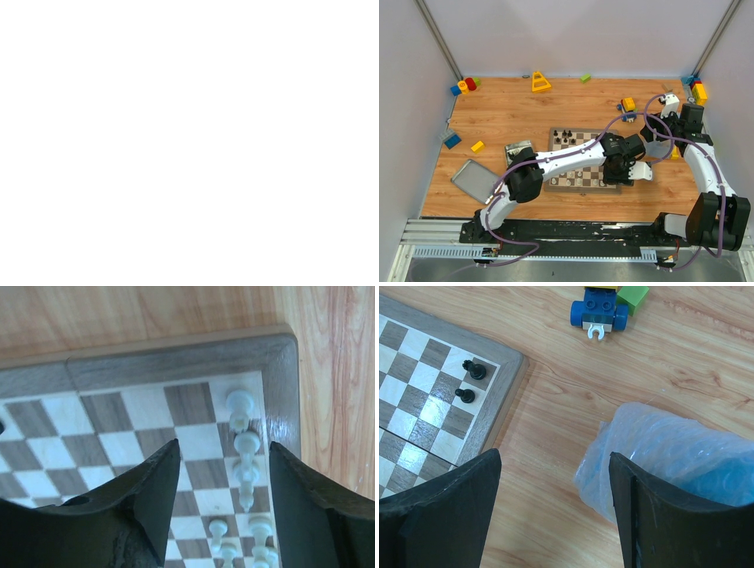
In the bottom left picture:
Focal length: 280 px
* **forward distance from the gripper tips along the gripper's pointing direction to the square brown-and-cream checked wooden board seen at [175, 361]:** 0.051 m
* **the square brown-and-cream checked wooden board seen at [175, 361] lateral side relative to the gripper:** left
